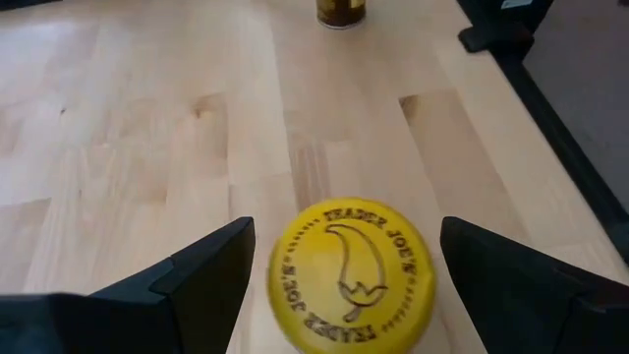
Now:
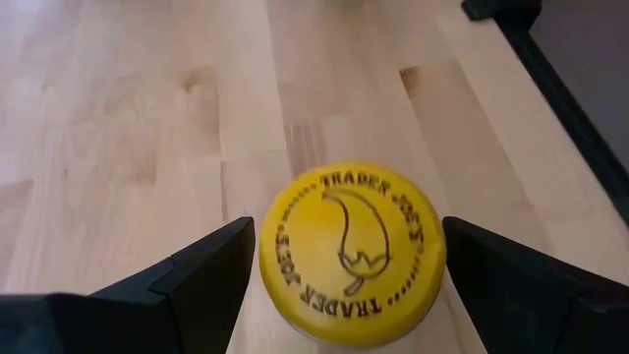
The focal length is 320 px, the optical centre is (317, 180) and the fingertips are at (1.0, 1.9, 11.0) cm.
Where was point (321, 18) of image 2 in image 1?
[326, 47]
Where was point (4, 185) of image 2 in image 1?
[22, 203]
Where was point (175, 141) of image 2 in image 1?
[185, 164]
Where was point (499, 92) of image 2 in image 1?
[495, 122]
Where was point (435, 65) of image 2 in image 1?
[434, 94]
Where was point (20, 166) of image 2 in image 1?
[37, 186]
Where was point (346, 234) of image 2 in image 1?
[346, 265]
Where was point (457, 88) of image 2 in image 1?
[455, 116]
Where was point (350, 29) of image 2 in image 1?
[353, 59]
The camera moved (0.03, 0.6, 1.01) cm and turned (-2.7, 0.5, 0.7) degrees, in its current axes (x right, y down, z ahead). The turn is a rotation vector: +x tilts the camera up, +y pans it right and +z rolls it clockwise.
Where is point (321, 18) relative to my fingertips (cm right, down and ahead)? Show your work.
In image 1: (326, 47)
Lens distortion: small, but the point shifts too little to triangulate reliably
Estimated depth ≈ 28.1 cm
Right of the camera ≈ 0.4 cm
Down from the camera ≈ -14.4 cm
Offset = (right, down, depth) − fingertips = (0.4, -14.4, 28.1) − (1.0, 1.9, 11.0) = (-0.6, -16.3, 17.1) cm
Between the fingers? no
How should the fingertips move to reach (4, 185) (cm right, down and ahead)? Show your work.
In image 1: (22, 203)
Lens distortion: small
Corrected for the turn = (22, 203) rotated by (2.7, -0.5, -0.7) degrees = (18, 192)
Disparity in x = 18 − 4 = 14 px
Pixels from centre = 18 − 317 = -299 px
Depth = (focal length × move right − pixels from centre × move ahead) ÷ disparity = (320 × 0.03 − (-299) × 1.01) ÷ 14 = (9.6 − (-301.99)) ÷ 14 = 311.59 ÷ 14 = 22.3 cm
Right of the camera ≈ -22.1 cm
Down from the camera ≈ 0.3 cm
Offset = (right, down, depth) − fingertips = (-22.1, 0.3, 22.3) − (1.0, 1.9, 11.0) = (-23.1, -1.6, 11.3) cm
Between the fingers? no
